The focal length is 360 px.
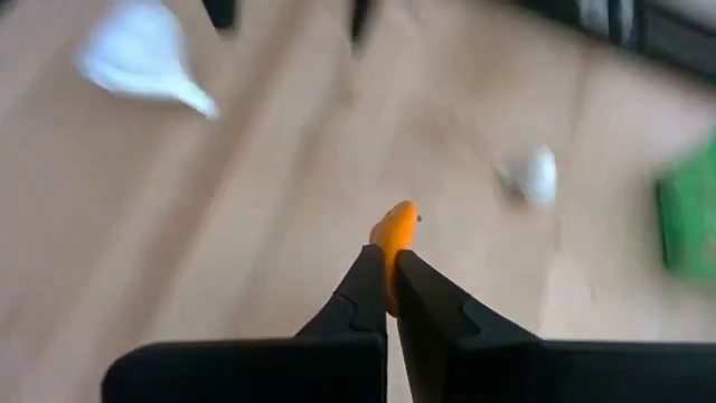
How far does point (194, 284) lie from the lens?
219 mm

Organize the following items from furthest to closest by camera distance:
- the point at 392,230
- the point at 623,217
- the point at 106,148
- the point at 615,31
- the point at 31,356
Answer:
1. the point at 615,31
2. the point at 623,217
3. the point at 106,148
4. the point at 31,356
5. the point at 392,230

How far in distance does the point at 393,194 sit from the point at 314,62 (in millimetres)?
119

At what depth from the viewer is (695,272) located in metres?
0.253

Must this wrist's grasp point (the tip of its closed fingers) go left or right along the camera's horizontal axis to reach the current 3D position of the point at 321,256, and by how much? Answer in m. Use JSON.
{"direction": "left", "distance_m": 0.035}

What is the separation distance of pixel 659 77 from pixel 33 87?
20.05 inches

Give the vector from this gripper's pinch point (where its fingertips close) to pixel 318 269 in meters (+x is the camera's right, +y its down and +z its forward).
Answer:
(-0.037, 0.024, 0.126)

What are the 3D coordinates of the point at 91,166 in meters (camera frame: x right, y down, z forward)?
(-0.169, -0.023, 0.228)

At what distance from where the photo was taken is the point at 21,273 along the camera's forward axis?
204 millimetres

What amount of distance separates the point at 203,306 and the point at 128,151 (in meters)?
0.112

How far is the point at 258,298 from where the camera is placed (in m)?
0.223

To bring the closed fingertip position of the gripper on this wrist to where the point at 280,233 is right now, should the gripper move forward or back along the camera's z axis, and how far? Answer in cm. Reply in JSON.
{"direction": "forward", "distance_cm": 12.8}

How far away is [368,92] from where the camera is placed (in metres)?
0.281

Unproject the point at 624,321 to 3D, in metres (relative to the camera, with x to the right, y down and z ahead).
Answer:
(0.193, 0.086, 0.263)

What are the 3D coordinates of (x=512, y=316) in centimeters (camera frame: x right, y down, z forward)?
(10.5, 7.7, 24.9)

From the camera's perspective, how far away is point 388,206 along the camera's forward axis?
25.6 centimetres

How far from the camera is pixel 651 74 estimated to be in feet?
1.120

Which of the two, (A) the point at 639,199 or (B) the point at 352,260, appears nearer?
(B) the point at 352,260

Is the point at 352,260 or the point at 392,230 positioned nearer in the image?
the point at 392,230

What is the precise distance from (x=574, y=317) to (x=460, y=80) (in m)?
0.199

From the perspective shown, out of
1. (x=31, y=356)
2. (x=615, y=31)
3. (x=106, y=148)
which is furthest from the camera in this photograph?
(x=615, y=31)

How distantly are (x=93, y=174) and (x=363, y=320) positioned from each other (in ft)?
0.773

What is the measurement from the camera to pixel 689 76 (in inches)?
13.39

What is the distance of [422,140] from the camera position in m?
0.277

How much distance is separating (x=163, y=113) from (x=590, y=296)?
1.075 ft

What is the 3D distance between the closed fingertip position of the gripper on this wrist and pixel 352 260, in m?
0.134

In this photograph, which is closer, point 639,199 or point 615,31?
point 639,199
